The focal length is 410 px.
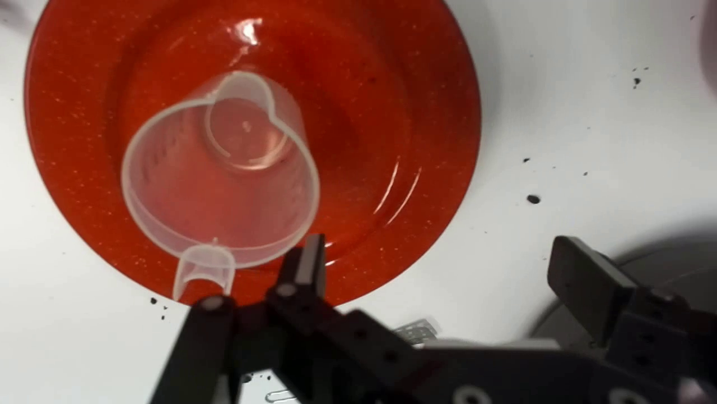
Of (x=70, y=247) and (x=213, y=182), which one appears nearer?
(x=213, y=182)

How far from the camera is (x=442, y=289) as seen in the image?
360mm

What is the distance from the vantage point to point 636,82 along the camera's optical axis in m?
0.284

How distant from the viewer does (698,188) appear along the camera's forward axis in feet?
1.113

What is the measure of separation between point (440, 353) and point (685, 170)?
34.3cm

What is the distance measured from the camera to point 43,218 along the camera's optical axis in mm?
283

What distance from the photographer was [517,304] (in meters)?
0.379

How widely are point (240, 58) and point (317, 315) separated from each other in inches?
7.06

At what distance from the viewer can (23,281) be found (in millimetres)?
307

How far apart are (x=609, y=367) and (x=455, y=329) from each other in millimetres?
320

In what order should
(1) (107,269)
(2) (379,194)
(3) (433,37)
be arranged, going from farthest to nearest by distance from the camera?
(1) (107,269) → (2) (379,194) → (3) (433,37)

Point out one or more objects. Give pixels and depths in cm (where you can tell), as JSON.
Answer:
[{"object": "red plate", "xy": [437, 113], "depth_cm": 24.7}, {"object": "clear plastic measuring cup", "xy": [224, 191]}]

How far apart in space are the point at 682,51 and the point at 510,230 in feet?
0.547

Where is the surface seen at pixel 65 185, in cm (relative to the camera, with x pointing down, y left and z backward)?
(-1.0, 17.3, -24.3)

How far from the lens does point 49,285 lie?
12.29 inches

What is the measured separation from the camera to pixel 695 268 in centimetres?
35.5

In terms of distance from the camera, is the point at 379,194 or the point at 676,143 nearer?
the point at 379,194

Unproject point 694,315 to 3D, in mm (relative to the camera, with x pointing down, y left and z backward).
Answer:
(31, -94, -115)
